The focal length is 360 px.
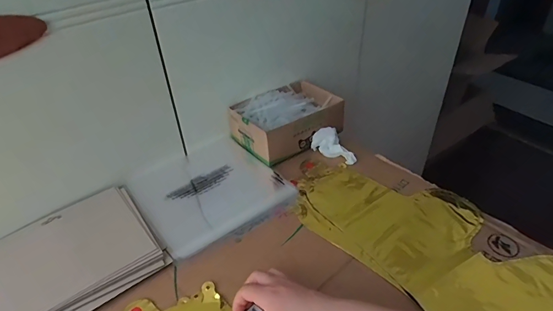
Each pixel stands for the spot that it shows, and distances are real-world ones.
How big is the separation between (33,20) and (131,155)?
333mm

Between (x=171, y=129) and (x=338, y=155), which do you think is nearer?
(x=338, y=155)

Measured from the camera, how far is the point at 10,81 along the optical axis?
2.078 ft

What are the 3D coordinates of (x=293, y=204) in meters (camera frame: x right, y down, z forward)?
(0.026, 0.077, 0.558)

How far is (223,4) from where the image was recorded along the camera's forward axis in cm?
85.6

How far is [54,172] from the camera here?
2.239 feet

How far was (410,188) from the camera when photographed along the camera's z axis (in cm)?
56.8

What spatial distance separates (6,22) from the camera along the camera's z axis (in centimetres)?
41.6

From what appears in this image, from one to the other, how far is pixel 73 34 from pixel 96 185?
0.935ft

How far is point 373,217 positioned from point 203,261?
24.7 centimetres

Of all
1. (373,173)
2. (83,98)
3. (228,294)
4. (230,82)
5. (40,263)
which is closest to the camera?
(228,294)

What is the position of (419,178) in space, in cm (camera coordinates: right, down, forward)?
(23.5, 3.9, 58.7)

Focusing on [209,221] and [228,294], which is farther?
[209,221]

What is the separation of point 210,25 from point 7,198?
0.567m

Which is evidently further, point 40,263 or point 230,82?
point 230,82

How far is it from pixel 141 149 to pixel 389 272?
518mm

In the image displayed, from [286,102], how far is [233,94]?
36.5cm

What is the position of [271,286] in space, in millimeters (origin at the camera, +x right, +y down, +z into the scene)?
(-5, 140, 381)

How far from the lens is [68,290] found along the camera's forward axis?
505 millimetres

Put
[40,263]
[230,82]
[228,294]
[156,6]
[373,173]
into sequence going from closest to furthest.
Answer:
[228,294] → [40,263] → [373,173] → [156,6] → [230,82]

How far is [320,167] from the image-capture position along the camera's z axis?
0.617 metres

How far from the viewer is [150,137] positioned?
2.339ft

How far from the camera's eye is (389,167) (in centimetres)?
61.7
